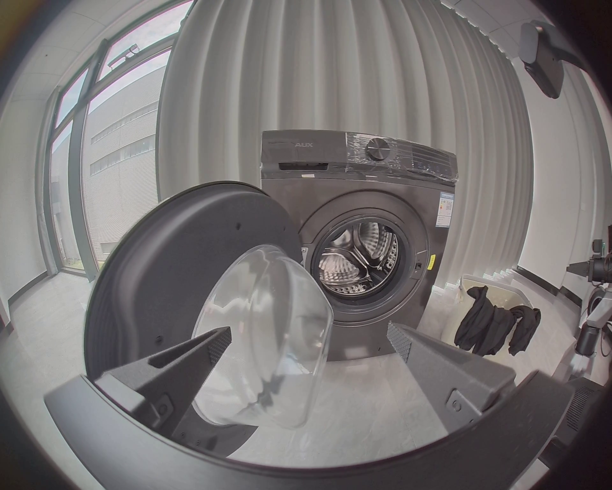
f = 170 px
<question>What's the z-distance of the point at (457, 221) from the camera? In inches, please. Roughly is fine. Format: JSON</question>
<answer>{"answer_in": 36}</answer>
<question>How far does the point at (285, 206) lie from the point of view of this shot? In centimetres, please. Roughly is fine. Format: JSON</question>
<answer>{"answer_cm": 42}</answer>
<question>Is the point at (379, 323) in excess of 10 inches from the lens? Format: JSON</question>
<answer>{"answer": true}</answer>
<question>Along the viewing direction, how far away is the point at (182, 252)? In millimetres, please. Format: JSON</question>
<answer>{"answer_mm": 109}</answer>
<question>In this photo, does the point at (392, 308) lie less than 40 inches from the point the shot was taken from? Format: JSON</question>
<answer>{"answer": true}</answer>
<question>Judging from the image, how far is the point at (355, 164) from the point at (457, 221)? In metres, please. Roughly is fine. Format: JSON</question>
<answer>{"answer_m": 1.08}</answer>
